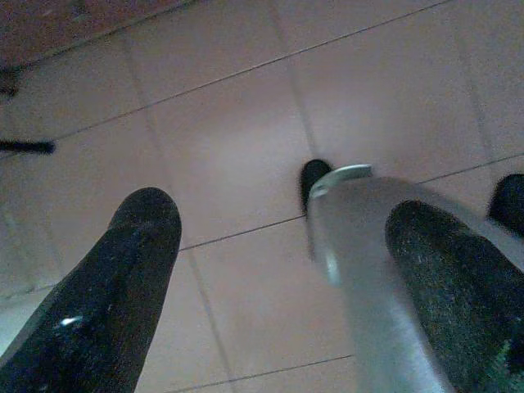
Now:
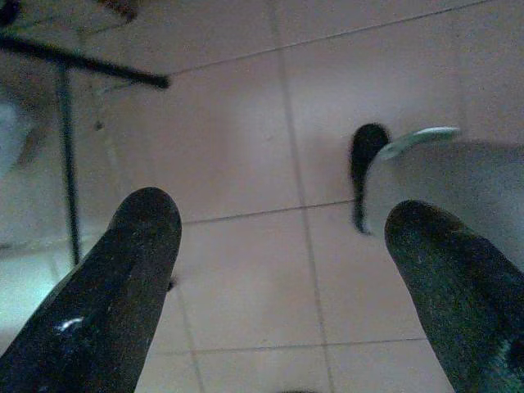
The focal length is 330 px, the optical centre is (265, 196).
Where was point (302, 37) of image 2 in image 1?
[167, 92]
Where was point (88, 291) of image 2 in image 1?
on the gripper
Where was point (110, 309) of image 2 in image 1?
on the gripper
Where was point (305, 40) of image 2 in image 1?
[170, 95]
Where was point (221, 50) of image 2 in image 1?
[98, 112]
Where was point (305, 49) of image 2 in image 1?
[172, 102]
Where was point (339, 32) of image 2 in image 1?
[198, 84]
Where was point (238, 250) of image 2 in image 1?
hidden
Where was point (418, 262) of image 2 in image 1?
on the gripper
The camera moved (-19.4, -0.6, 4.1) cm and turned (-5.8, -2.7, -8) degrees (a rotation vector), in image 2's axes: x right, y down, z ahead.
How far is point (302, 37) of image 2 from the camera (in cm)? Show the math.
Match in image 1: (167, 92)
Lens distortion: small
Without the rotation = (167, 92) rotated by (5.8, 2.7, 8) degrees = (198, 43)
Parallax in x = 198 - 302 = -104 px
Pixels from centre = 198 - 265 = -67 px
Depth = (focal length · move right - pixels from centre · move ahead) / parallax = (330 · (-19.4) - (-67) · 4.1) / (-104) = (-6402 - (-274.7)) / (-104) = -6127.3 / (-104) = 58.9 cm
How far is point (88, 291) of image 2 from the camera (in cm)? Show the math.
Match in image 1: it moves with the camera, so can't triangulate
Depth by eye ≈ 5.9 cm
